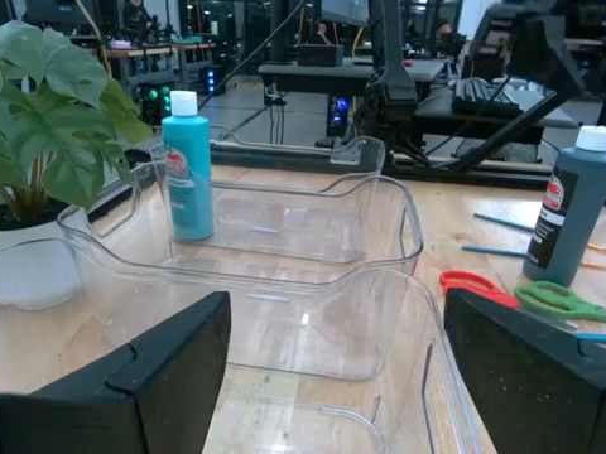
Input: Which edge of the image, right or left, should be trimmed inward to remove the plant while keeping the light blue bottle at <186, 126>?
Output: Left
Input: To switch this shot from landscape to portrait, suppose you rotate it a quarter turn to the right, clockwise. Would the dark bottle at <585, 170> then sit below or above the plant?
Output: Below
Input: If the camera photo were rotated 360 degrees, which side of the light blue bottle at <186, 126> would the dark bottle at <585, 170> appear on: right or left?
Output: Right
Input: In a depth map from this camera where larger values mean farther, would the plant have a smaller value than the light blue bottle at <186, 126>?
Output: Yes
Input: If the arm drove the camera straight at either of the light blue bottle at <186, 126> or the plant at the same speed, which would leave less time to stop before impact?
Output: The plant
